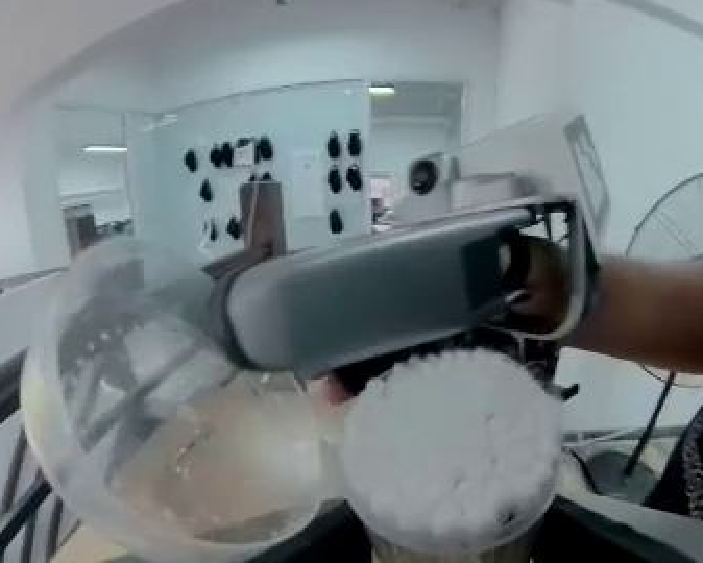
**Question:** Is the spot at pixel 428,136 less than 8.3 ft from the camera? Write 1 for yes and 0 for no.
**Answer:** 0

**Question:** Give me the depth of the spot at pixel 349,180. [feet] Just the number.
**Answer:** 10.4

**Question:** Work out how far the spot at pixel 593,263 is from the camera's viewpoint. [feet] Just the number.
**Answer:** 0.3

